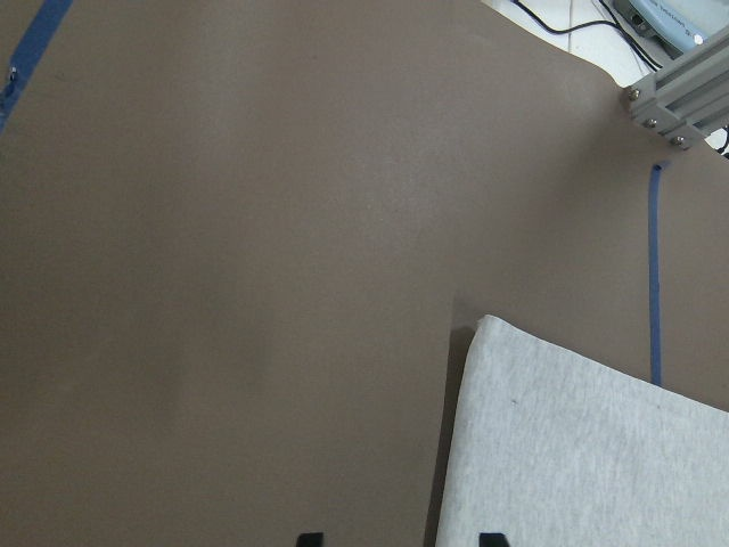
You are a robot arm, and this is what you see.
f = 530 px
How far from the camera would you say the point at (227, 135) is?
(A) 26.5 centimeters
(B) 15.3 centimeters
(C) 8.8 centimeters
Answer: A
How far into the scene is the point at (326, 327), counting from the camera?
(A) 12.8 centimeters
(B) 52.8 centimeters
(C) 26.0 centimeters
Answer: C
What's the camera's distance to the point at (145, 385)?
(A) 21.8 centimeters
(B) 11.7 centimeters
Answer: A
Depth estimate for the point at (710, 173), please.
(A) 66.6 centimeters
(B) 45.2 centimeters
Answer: B
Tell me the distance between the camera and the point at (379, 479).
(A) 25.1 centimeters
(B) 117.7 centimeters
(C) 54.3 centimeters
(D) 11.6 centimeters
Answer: A
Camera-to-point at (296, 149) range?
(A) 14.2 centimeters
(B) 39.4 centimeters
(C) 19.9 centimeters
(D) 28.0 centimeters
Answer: D
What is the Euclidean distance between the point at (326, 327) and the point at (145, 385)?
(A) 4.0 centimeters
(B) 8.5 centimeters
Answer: B
